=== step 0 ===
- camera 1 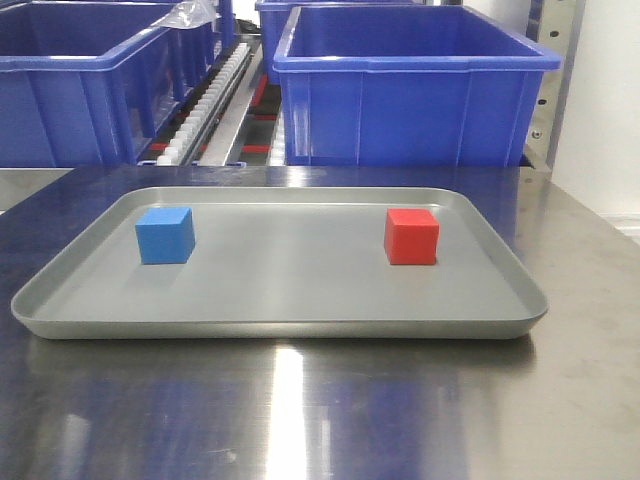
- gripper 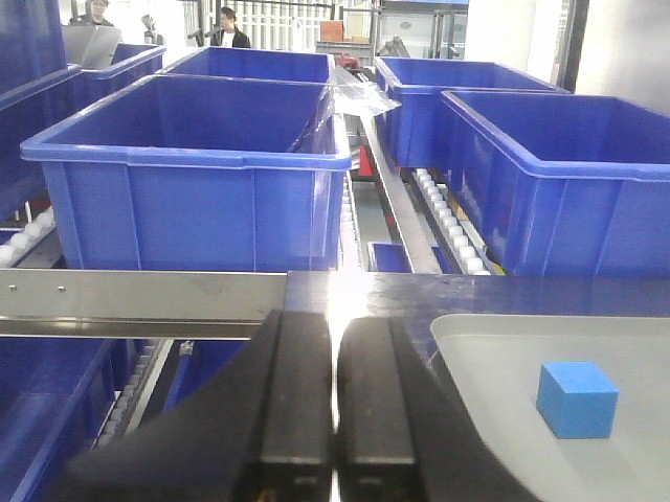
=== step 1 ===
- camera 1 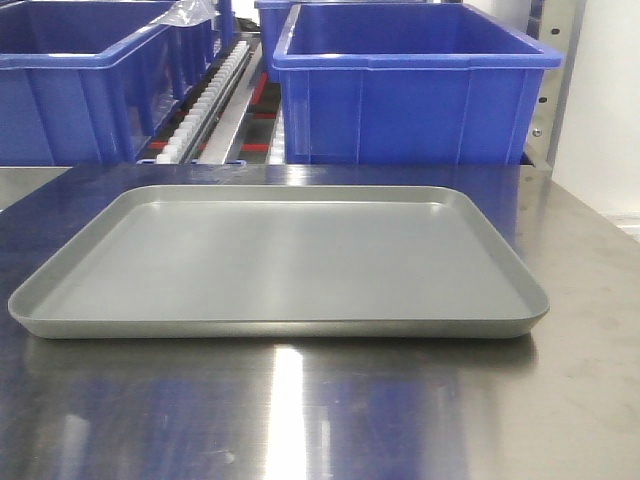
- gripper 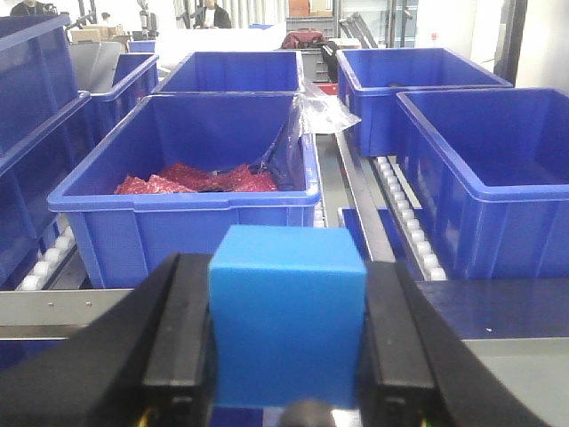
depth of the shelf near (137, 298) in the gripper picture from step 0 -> About 61.6 cm
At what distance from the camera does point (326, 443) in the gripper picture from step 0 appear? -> About 7.6 cm
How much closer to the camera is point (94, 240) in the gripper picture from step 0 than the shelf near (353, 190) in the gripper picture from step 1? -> 25.6 cm
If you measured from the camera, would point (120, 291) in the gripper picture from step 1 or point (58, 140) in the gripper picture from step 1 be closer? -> Point (120, 291) in the gripper picture from step 1
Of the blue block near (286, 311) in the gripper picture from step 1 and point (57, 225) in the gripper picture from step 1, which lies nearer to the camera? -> The blue block near (286, 311) in the gripper picture from step 1
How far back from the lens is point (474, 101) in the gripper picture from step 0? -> About 96.4 cm
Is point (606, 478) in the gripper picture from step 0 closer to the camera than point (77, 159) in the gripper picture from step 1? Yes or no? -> Yes
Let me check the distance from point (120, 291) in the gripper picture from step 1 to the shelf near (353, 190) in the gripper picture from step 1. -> About 45.6 cm
